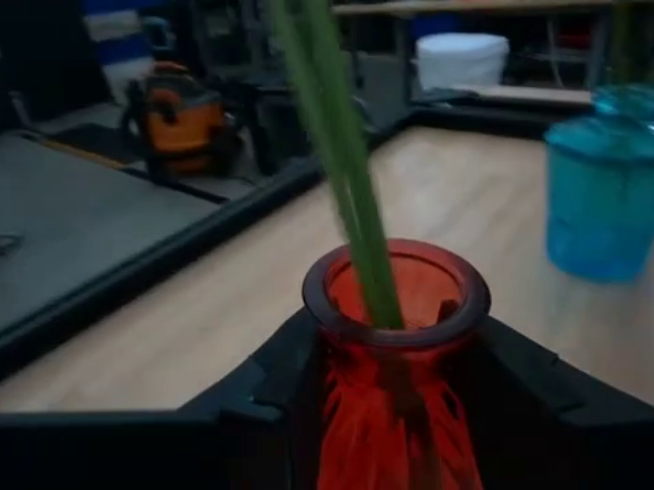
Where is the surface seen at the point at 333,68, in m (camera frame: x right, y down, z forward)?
(0.001, -0.032, 0.079)

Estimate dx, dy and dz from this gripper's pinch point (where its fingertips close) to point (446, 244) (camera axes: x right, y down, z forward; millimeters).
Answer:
(63, -20, 183)

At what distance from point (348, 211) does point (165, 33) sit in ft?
12.81

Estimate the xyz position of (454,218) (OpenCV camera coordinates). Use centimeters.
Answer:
(9.4, -1.9, 32.0)

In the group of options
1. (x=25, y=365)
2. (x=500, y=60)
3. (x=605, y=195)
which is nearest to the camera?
(x=605, y=195)

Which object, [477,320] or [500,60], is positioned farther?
[500,60]

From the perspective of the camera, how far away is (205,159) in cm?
259.1

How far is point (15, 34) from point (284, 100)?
286.6cm

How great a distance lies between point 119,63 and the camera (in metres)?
4.22

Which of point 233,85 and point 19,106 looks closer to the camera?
point 233,85

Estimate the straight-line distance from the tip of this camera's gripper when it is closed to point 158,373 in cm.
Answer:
16.7

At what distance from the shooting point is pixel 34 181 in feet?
9.57

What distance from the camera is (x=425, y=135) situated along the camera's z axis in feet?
1.54

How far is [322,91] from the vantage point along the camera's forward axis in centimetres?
8.1

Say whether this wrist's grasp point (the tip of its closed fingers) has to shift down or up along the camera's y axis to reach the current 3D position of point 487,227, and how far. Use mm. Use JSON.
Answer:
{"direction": "up", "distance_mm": 32}

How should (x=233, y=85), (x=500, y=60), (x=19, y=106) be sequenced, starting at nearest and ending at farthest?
1. (x=500, y=60)
2. (x=233, y=85)
3. (x=19, y=106)

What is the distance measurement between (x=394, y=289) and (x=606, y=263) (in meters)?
0.20

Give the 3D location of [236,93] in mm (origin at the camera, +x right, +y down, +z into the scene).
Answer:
(-488, -824, 2430)

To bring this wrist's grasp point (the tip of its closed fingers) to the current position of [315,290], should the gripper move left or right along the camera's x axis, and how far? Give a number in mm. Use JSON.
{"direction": "left", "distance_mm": 19}

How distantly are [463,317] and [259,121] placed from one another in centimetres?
235.9

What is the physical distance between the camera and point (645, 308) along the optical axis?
0.22 meters

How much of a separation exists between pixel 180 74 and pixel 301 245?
2525mm

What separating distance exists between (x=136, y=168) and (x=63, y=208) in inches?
20.60

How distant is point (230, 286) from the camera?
288 millimetres

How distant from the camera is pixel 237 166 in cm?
268.1

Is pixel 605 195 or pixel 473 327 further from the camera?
pixel 605 195

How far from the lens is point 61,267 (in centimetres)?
198.3
